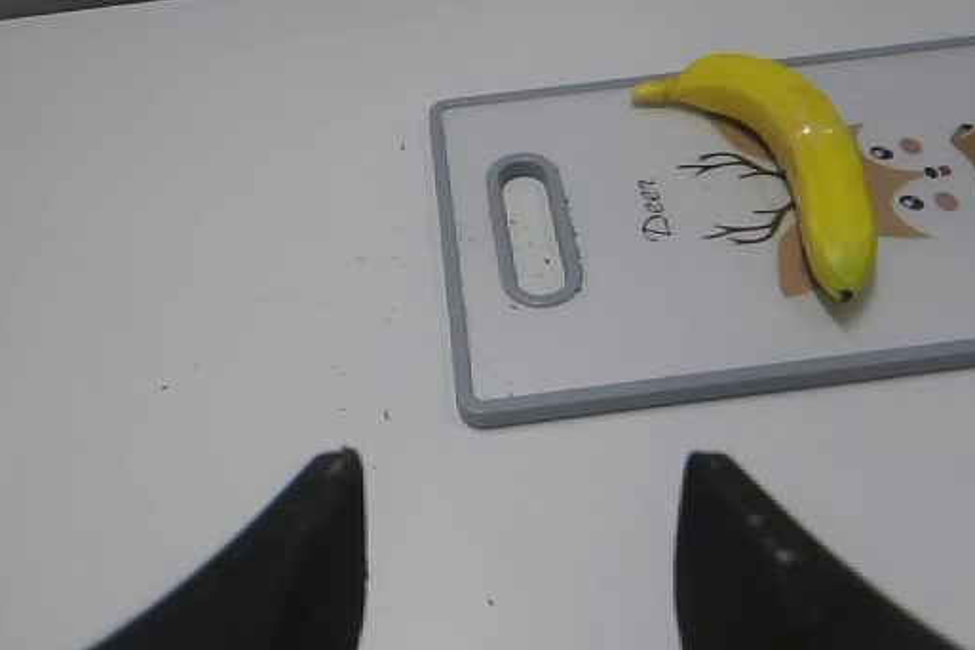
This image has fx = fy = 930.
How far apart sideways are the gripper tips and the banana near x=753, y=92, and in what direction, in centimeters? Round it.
right by 13 centimetres
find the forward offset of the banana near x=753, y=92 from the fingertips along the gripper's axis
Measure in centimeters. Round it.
41 centimetres
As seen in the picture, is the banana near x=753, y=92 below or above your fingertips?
above
